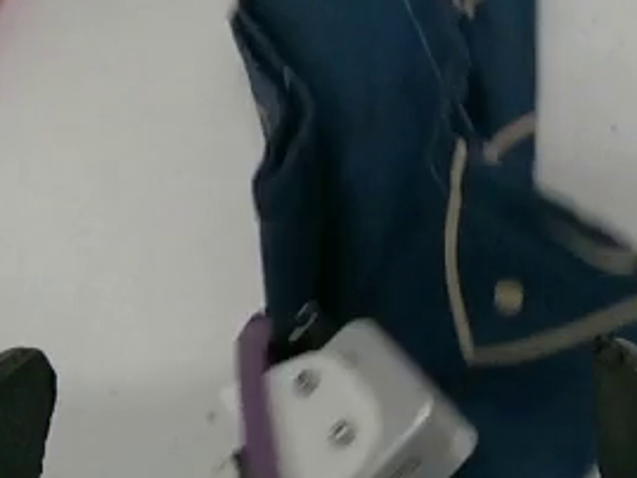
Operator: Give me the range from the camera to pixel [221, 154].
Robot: 53.2 centimetres
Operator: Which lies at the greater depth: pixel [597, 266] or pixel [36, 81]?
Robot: pixel [36, 81]
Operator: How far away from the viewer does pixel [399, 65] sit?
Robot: 46.8 centimetres
